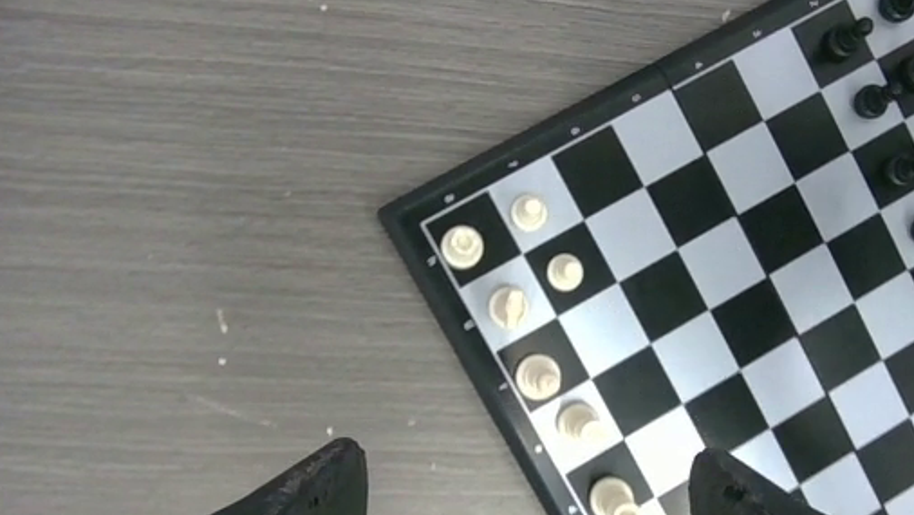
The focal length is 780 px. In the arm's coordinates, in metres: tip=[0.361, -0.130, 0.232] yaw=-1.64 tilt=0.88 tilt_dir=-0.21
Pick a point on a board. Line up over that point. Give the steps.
Board: pixel (754, 333)
Going straight down, the gripper lands at: (453, 404)
Error right in the picture ≈ 0.137 m
Error up in the picture ≈ 0.033 m
Picture right, in the arm's axes = (cos(yaw), sin(yaw)) = (cos(-1.64), sin(-1.64)) = (-0.069, -0.998)
Picture up, in the arm's axes = (-sin(yaw), cos(yaw)) = (0.998, -0.069)
Move = error right · picture right + error up · picture up = 0.137 · (-0.069, -0.998) + 0.033 · (0.998, -0.069) = (0.023, -0.139) m
Target = tip + move = (0.361, -0.130) + (0.023, -0.139) = (0.384, -0.269) m
Length of the move = √(0.023² + (-0.139)²) = 0.141 m
Lined up to begin with (within 0.02 m)? 0.141 ≥ 0.02, so no
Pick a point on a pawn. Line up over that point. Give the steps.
Pawn: pixel (844, 37)
Going straight down, the gripper lands at: (453, 404)
Error right in the picture ≈ 0.173 m
Error up in the picture ≈ 0.166 m
Picture right, in the arm's axes = (cos(yaw), sin(yaw)) = (cos(-1.64), sin(-1.64)) = (-0.069, -0.998)
Picture up, in the arm's axes = (-sin(yaw), cos(yaw)) = (0.998, -0.069)
Move = error right · picture right + error up · picture up = 0.173 · (-0.069, -0.998) + 0.166 · (0.998, -0.069) = (0.154, -0.184) m
Target = tip + move = (0.361, -0.130) + (0.154, -0.184) = (0.515, -0.314) m
Length of the move = √(0.154² + (-0.184)²) = 0.240 m
Lined up to begin with (within 0.02 m)? 0.240 ≥ 0.02, so no
